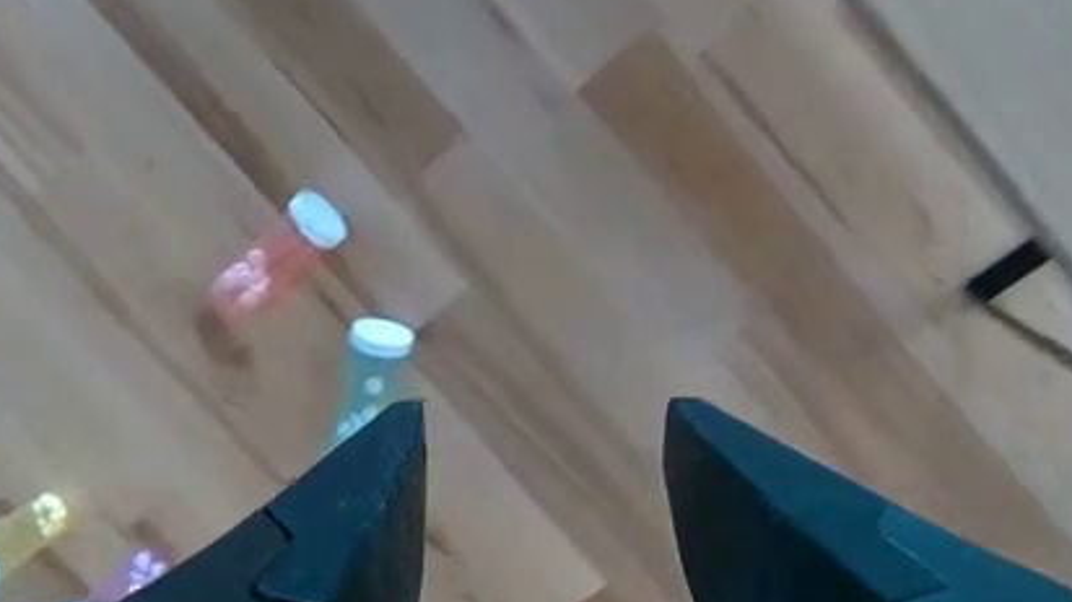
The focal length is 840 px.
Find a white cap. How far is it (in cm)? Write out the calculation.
Location: (315, 214)
Edge pixels: (293, 196), (339, 242)
Apparent size = sqrt((339 - 293)^2 + (242 - 196)^2) = 65 px
Physical size ≈ 2.7 cm
Depth = focal length * physical size / apparent size = 840 * 2.7 / 65 = 34.9 cm
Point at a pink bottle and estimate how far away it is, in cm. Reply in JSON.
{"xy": [281, 260], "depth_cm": 37.8}
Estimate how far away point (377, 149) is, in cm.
36.1
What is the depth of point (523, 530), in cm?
38.5
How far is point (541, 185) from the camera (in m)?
0.351
